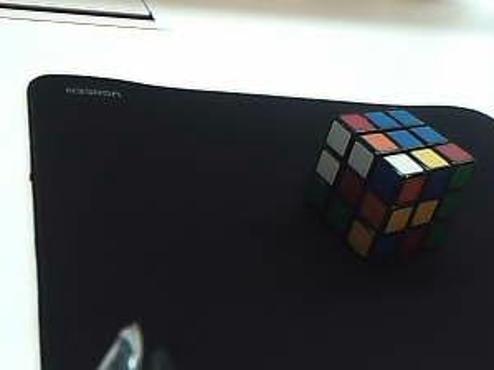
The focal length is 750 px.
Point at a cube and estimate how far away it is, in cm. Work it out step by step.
Pixel: (389, 177)
Endpoints: (317, 157), (456, 212)
Size in the image = √((456 - 317)² + (212 - 157)²) = 149 px
True size ≈ 8.0 cm
Distance = focal length × true size / size in the image = 750 × 8.0 / 149 = 40.3 cm
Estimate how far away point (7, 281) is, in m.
0.33
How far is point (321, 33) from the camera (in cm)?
68.4
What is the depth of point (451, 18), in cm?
81.2
